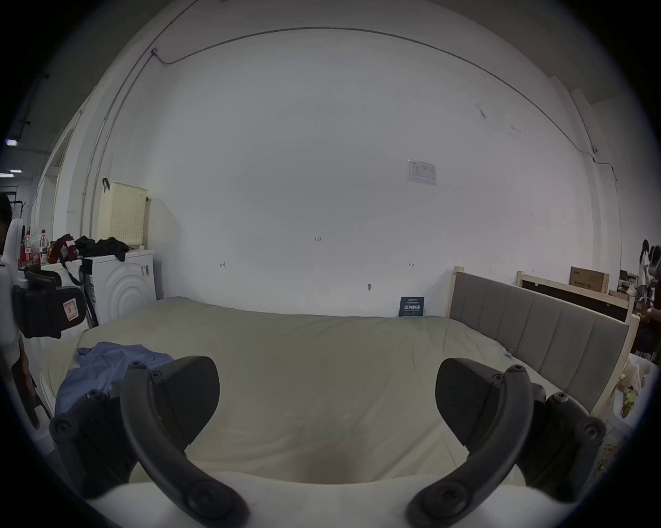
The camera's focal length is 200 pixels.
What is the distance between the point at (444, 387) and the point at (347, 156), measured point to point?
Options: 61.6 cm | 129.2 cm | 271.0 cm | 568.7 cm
129.2 cm
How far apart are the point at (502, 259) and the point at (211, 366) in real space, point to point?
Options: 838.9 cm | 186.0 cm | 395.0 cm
186.0 cm
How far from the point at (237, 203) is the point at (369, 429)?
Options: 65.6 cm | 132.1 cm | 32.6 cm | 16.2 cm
132.1 cm
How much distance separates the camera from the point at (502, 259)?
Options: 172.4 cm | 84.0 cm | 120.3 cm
120.3 cm
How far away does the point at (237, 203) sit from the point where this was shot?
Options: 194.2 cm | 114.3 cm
114.3 cm
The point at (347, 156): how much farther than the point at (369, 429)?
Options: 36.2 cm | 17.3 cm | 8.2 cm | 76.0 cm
76.0 cm
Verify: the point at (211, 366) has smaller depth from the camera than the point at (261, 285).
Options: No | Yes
Yes
